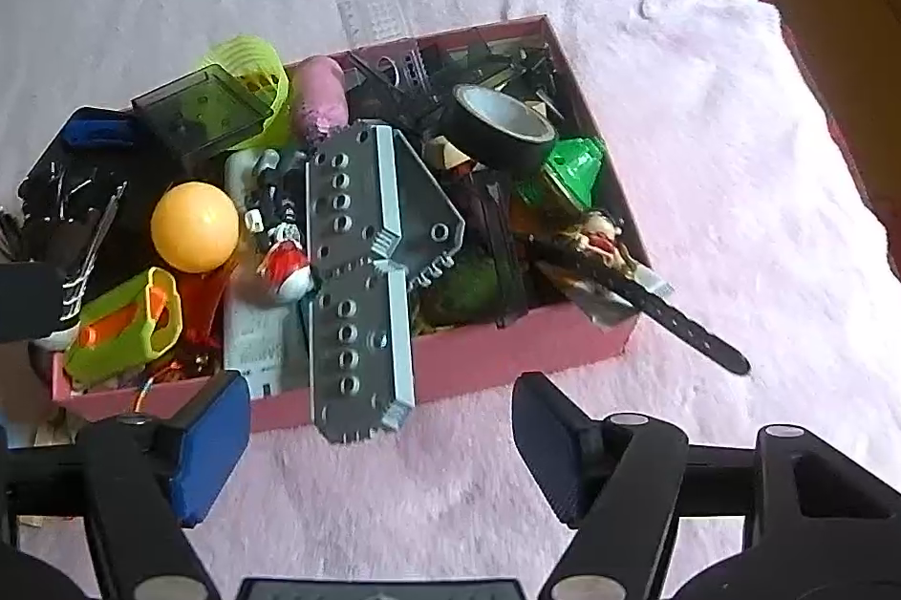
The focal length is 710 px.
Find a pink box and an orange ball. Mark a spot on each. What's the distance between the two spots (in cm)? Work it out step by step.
Pink box: at (552, 337), depth ≈ 31.1 cm
Orange ball: at (196, 225), depth ≈ 28.9 cm
Offset in the image plane ≈ 16.2 cm
Depth offset = 31.1 − 28.9 = 2.2 cm
Straight-line distance = √(offset in the image plane² + depth offset²) = √(16.2² + 2.2²) = 16.3 cm
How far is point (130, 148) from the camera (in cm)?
34.2
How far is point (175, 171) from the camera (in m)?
0.32
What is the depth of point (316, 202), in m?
0.30
